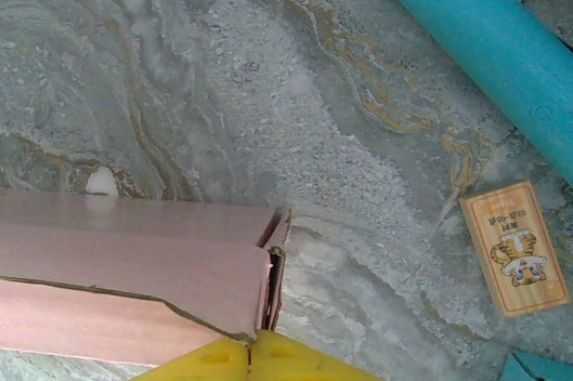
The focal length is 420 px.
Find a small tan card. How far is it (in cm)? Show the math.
Position in the image: (522, 275)
Edges: (495, 190), (534, 310)
Apparent span = √((534 - 495)² + (310 - 190)²) = 126 px
Real span ≈ 5.9 cm
Distance = focal length · real span / apparent span = 420 · 5.9 / 126 = 19.7 cm
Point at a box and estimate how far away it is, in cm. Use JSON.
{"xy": [92, 276], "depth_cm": 11.5}
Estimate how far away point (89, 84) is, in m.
0.248
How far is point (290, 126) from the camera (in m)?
0.227
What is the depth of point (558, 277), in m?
0.192
